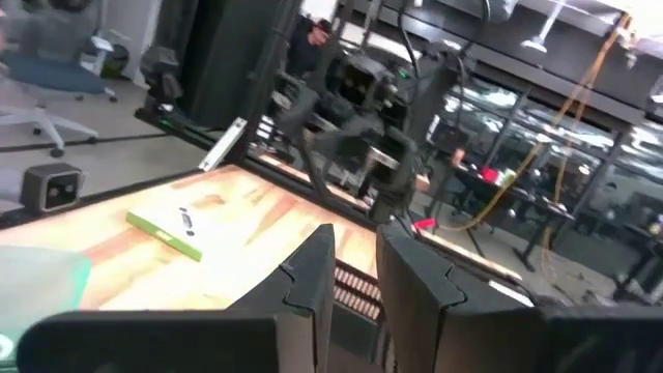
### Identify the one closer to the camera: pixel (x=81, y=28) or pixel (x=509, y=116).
pixel (x=81, y=28)

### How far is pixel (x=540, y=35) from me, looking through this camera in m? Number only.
3.68

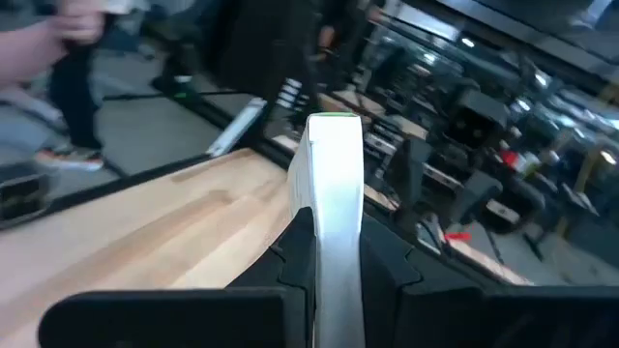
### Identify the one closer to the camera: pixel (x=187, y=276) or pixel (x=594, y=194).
pixel (x=187, y=276)

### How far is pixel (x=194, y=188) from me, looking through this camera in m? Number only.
0.46

